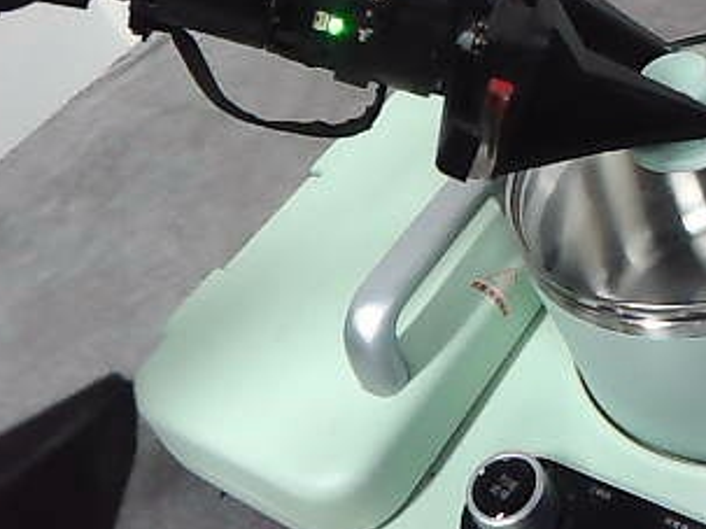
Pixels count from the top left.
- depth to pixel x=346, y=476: 442mm
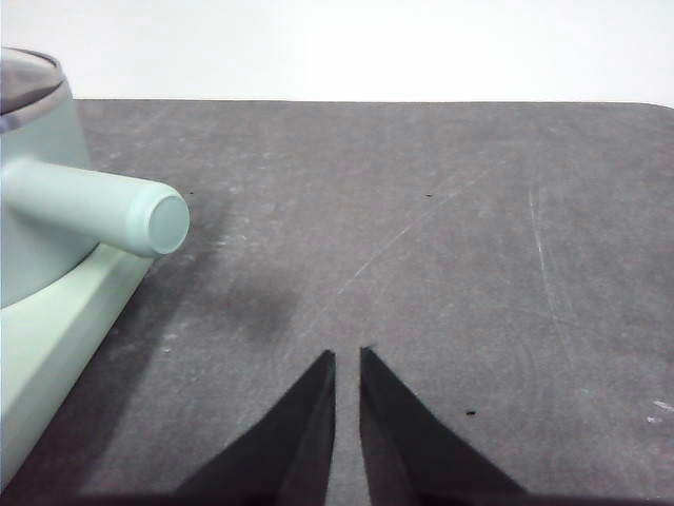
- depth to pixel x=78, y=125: 258mm
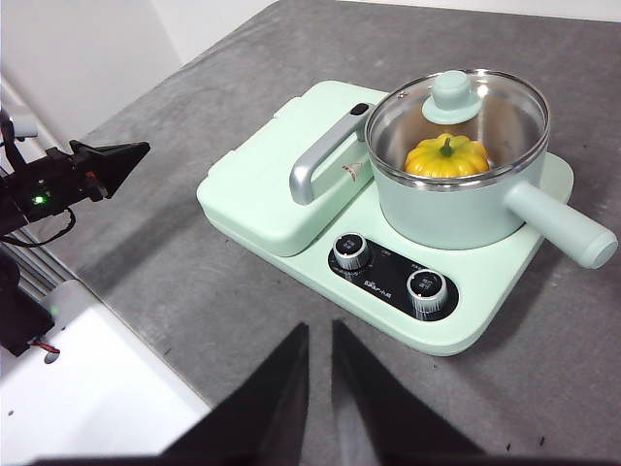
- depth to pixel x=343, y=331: 118mm
